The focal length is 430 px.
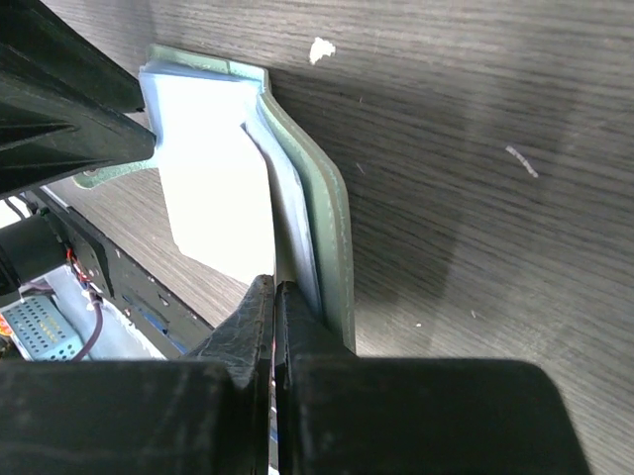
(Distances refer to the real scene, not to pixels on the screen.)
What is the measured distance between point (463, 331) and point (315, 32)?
0.103 meters

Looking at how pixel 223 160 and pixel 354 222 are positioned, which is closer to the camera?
pixel 354 222

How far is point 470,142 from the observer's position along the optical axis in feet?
0.365

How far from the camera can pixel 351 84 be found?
127mm

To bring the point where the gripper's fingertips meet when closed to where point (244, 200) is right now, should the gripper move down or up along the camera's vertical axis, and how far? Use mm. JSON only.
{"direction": "up", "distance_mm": 33}

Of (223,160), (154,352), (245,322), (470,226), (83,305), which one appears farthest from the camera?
(83,305)

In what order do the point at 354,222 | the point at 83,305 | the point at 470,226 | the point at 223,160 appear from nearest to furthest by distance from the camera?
the point at 470,226, the point at 354,222, the point at 223,160, the point at 83,305

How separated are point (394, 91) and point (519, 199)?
0.141 ft

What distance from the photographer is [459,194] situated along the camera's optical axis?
120 mm

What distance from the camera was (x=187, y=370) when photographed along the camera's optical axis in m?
0.033

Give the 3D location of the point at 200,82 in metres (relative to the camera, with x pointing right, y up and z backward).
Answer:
(-0.044, 0.059, -0.160)

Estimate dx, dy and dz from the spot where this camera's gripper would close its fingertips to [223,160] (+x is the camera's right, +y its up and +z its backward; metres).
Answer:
(-0.024, 0.049, -0.024)

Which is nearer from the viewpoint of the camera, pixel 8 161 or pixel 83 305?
pixel 8 161

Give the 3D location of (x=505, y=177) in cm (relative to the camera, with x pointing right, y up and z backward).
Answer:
(4.6, 1.5, -10.9)

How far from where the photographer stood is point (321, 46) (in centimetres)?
12.8

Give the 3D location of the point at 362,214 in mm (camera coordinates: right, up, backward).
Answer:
(15, 8, -148)

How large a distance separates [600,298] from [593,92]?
49 millimetres

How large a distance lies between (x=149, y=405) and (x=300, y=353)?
0.052 m

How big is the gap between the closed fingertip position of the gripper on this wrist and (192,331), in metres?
0.199

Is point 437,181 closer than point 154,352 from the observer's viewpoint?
Yes

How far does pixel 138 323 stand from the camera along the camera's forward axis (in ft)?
1.332

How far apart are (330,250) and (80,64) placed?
13.7 cm

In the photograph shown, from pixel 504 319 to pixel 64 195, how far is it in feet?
1.376

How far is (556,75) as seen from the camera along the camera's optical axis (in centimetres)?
9.3

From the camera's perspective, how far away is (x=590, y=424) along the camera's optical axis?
12.5 cm

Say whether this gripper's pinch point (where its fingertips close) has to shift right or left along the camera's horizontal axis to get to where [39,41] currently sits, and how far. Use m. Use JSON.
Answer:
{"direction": "left", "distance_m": 0.092}

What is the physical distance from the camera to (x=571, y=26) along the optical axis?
0.286 ft
